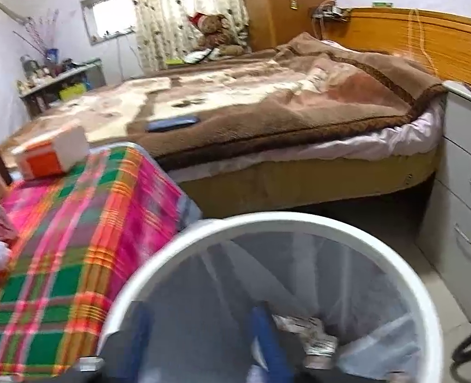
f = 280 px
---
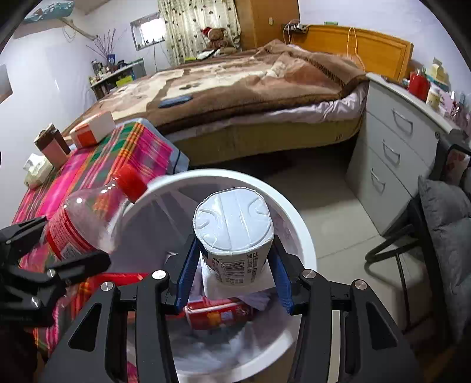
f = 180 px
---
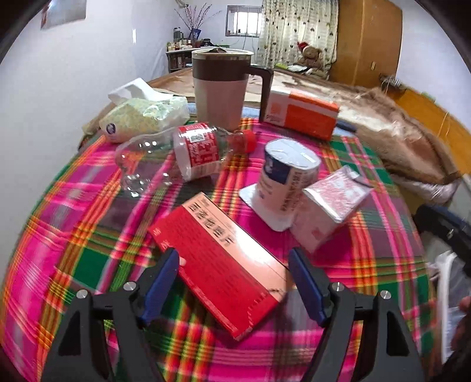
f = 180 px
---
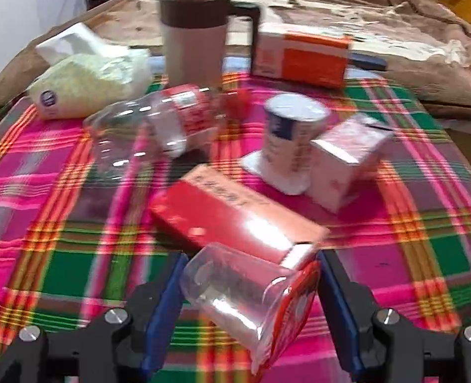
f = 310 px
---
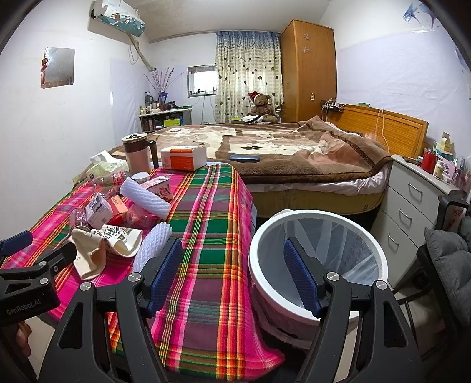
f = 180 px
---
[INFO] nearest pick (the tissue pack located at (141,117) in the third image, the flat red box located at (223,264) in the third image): the flat red box
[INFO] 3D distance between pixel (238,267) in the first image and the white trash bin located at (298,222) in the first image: 7.3 cm
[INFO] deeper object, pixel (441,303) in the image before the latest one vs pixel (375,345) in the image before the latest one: pixel (441,303) in the image before the latest one
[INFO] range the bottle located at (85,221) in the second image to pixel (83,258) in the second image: 2.5 cm
